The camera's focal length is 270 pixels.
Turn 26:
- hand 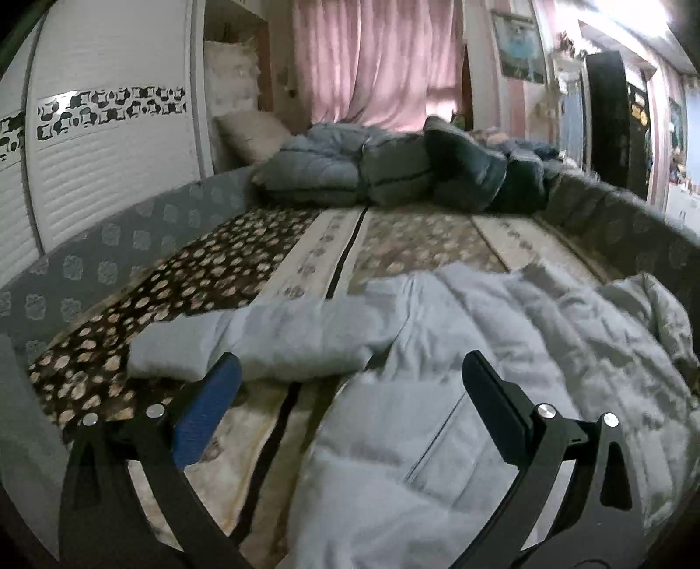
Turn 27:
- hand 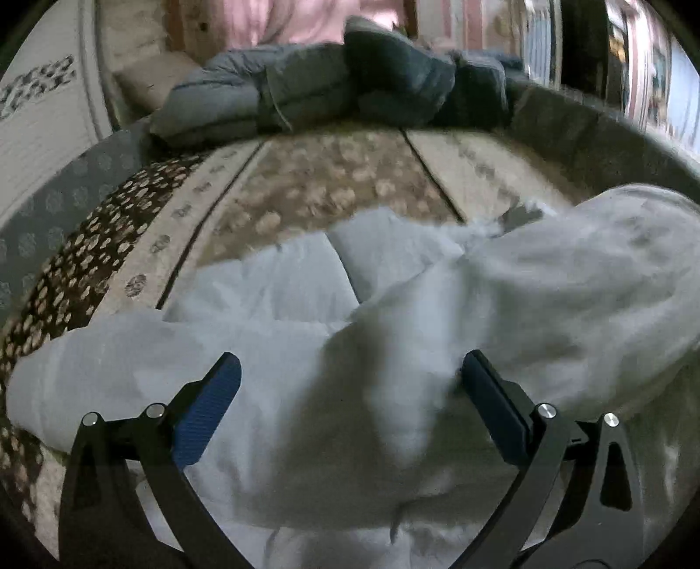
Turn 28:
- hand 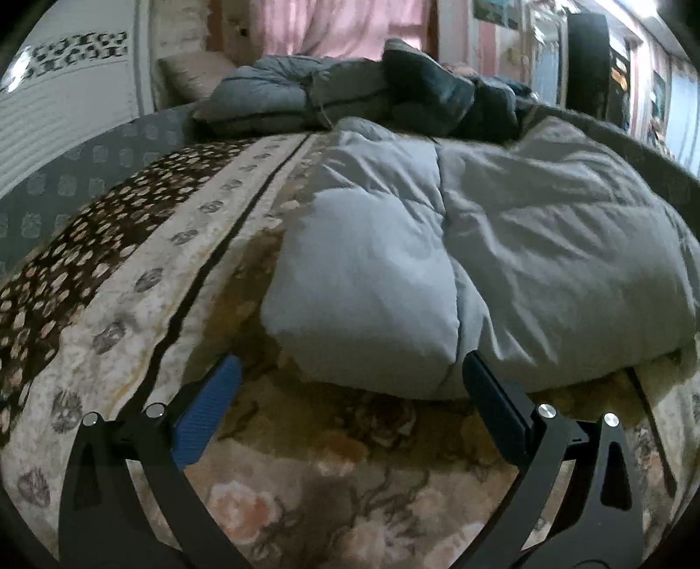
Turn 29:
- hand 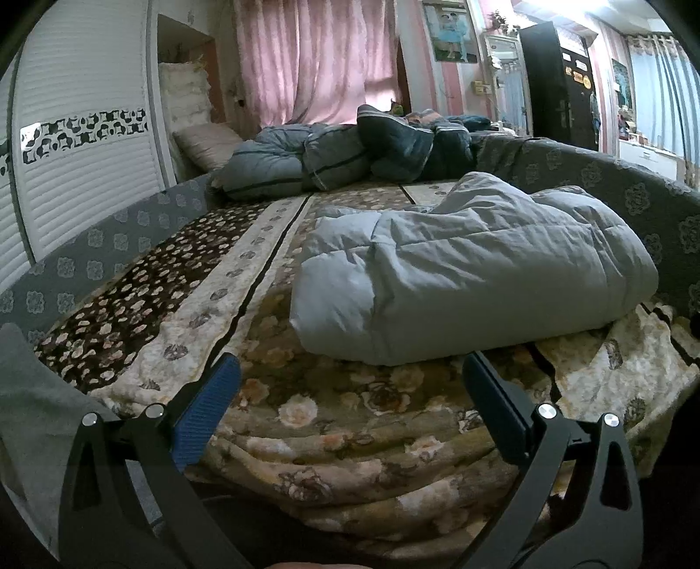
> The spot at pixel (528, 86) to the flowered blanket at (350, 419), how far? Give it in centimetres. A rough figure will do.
309
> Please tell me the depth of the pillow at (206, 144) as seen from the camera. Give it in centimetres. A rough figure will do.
159
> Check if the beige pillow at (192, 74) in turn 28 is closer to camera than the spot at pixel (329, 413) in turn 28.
No
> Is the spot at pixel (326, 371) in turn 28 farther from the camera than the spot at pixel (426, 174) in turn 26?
No
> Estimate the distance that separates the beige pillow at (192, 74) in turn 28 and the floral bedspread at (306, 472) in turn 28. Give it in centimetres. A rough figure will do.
191
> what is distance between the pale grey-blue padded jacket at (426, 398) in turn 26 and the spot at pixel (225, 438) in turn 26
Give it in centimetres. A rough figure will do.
26
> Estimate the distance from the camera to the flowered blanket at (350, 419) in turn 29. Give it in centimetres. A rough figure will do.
26
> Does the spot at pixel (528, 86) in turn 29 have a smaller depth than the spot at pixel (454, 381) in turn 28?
No
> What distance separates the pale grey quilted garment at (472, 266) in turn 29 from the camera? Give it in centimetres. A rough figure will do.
28
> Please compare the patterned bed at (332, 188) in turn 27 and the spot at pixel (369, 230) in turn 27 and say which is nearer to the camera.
spot at pixel (369, 230) in turn 27
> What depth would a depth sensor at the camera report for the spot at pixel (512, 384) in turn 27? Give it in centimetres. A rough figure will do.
8
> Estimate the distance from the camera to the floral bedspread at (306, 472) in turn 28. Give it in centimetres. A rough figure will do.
12
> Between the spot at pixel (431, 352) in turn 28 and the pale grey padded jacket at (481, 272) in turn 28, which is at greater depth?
pale grey padded jacket at (481, 272) in turn 28
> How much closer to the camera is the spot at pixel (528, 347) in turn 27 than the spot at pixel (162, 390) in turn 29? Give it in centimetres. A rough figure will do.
19
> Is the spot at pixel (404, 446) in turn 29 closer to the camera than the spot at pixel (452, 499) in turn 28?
No
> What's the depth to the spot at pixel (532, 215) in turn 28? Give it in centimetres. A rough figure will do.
15
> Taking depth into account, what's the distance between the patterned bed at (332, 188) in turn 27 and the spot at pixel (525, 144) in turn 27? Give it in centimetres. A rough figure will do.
64
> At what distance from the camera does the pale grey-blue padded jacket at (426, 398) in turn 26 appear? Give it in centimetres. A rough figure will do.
22
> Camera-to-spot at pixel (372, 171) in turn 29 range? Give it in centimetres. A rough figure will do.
127
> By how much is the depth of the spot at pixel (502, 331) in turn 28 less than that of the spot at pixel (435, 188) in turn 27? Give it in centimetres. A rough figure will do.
31
